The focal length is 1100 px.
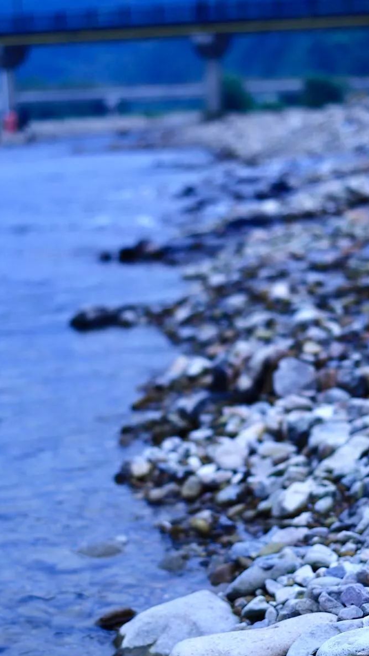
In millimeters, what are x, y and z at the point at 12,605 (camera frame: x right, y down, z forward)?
(-757, 1222, 4778)

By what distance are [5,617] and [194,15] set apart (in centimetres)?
5314

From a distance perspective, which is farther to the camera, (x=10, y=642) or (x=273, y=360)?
(x=273, y=360)

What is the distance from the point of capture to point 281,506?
5.39 meters

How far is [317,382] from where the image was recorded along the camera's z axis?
6.98 m

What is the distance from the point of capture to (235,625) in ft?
13.8

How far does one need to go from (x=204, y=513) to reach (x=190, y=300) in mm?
5439

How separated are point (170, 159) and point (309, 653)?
114 ft

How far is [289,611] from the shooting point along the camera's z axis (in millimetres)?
4047

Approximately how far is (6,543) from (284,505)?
4.63ft

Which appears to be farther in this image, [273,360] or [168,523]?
[273,360]

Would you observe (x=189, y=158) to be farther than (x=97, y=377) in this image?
Yes

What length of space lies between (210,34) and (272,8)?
323 centimetres

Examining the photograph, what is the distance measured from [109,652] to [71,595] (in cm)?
56

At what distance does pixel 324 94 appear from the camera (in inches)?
2208

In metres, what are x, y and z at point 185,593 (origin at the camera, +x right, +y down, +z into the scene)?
(0.01, 1.18, 4.85)

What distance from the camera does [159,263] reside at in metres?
14.5

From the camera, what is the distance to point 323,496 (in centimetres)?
531

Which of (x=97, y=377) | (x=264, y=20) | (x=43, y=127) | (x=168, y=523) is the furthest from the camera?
(x=43, y=127)

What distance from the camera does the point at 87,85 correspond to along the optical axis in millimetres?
76814

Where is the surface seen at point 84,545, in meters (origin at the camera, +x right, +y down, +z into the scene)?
(-0.50, 1.09, 5.44)

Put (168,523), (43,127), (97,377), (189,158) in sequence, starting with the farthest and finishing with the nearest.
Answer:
1. (43,127)
2. (189,158)
3. (97,377)
4. (168,523)

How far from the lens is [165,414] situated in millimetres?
7375
